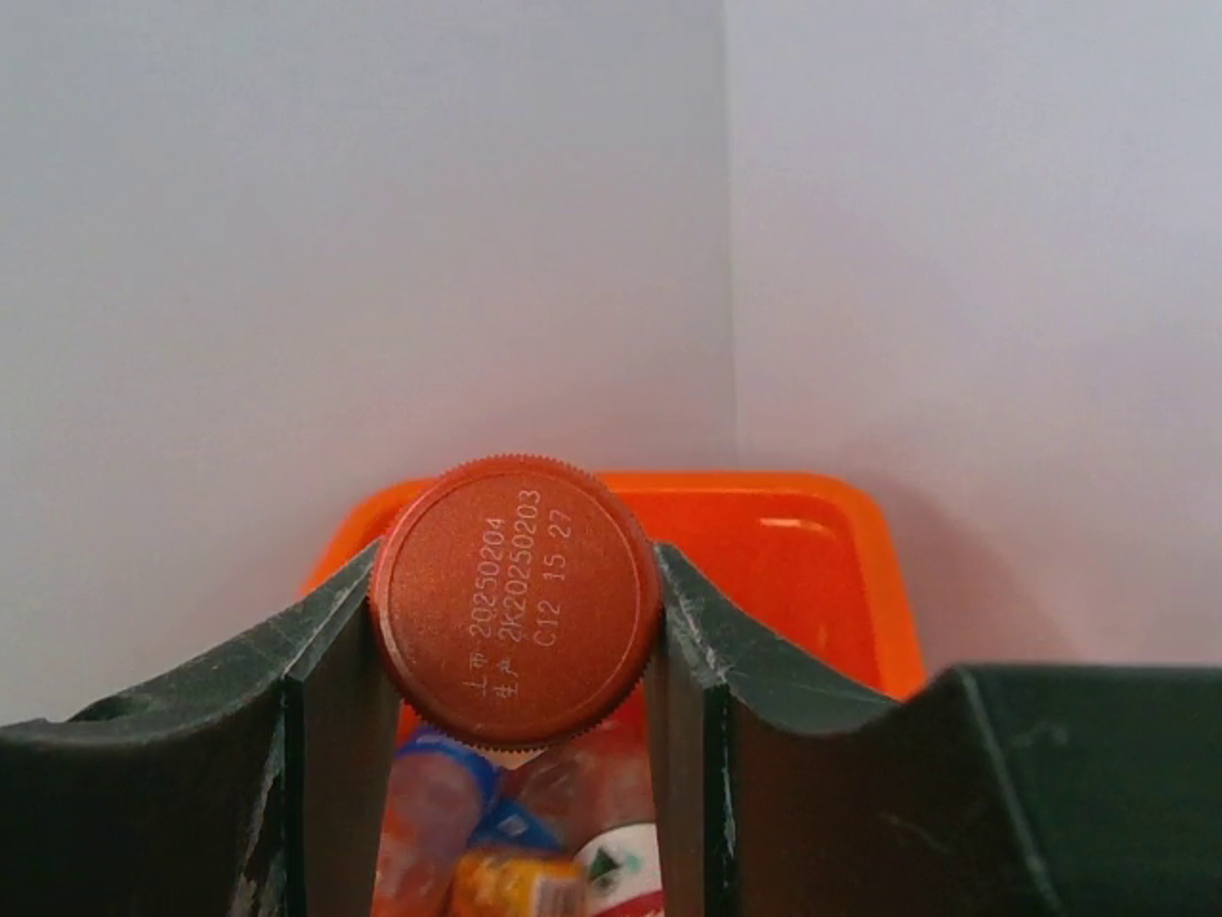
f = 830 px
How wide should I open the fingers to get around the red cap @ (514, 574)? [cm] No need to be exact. 4cm
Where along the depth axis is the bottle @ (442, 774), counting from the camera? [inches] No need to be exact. 18in
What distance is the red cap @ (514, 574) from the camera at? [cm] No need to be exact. 11cm
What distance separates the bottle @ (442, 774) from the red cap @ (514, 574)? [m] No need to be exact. 0.38m
